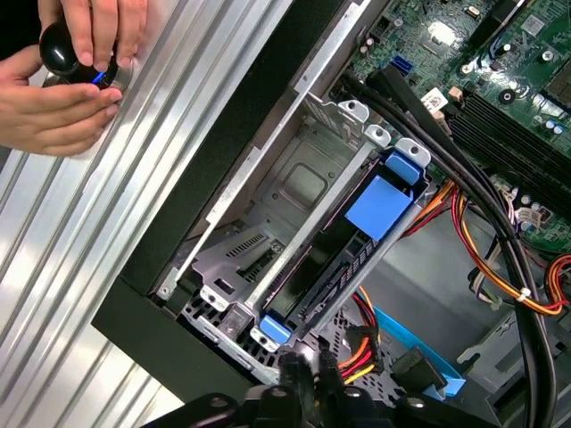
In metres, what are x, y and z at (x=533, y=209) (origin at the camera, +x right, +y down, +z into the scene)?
(0.189, -0.006, 0.267)

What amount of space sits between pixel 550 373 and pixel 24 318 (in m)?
0.51

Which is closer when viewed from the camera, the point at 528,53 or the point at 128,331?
the point at 128,331

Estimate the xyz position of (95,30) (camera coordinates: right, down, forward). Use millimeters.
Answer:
(-160, -158, 295)

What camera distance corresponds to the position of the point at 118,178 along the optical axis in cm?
37.0

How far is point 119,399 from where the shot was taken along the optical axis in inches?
16.01

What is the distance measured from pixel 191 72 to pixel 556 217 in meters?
0.35

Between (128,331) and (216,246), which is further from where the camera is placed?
(216,246)

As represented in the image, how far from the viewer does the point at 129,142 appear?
362 mm

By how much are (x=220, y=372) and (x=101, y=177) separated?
0.28 meters

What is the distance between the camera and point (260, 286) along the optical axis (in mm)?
189

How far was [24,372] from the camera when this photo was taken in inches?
16.73

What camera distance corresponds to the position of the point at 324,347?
26.1cm

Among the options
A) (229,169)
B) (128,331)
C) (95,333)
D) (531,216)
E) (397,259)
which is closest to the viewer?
(229,169)

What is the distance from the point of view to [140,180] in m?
0.37

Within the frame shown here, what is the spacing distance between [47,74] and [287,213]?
288 mm

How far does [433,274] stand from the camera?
0.32 m

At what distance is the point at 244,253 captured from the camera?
0.851 feet

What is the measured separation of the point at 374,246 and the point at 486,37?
0.564ft

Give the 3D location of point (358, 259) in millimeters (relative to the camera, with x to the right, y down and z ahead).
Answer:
(38, 22, 183)

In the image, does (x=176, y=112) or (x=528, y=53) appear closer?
(x=528, y=53)

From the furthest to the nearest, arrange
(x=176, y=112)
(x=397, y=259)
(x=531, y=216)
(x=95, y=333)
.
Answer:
(x=95, y=333) → (x=176, y=112) → (x=397, y=259) → (x=531, y=216)

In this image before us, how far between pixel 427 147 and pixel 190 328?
181mm
